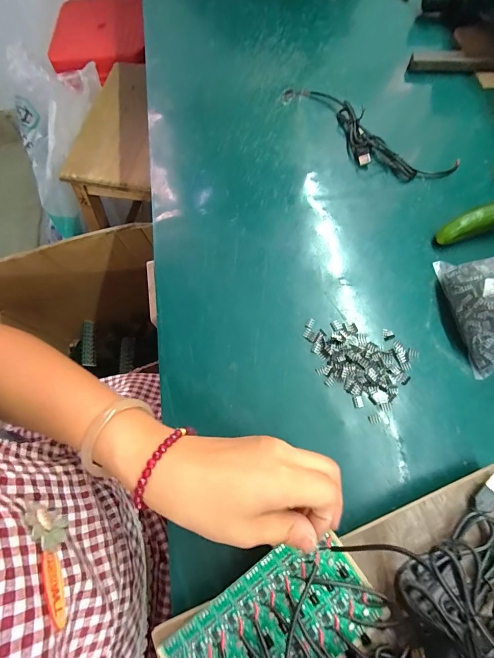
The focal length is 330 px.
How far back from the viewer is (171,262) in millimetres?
370

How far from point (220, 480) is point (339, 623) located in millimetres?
136

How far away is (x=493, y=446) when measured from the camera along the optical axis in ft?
0.97

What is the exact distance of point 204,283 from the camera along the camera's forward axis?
36.0 centimetres

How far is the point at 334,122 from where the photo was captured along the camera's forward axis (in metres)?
0.45

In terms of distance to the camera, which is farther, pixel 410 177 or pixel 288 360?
pixel 410 177

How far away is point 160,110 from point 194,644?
0.61 m

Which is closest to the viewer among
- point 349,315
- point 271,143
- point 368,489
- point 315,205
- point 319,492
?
point 319,492

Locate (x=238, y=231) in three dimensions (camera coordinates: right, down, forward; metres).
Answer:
(-0.010, -0.113, 0.382)

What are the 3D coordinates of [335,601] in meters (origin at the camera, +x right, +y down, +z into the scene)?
(0.062, 0.192, 0.232)

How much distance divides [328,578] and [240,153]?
0.45 meters

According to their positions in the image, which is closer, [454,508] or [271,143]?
[454,508]

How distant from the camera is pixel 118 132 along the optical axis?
2.391ft

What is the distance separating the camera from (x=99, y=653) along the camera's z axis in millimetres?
223

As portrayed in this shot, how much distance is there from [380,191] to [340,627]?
1.406 ft

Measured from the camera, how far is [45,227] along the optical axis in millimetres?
1514

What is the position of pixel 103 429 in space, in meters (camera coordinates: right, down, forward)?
(-0.101, 0.071, 0.230)

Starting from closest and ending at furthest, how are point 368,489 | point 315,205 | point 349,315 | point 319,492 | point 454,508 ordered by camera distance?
point 319,492 < point 454,508 < point 368,489 < point 349,315 < point 315,205

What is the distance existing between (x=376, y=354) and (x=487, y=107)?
1.286ft

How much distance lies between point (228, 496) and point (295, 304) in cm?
21.0

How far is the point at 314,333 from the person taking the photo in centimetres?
33.5

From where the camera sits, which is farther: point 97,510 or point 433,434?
point 433,434

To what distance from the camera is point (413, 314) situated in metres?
0.34
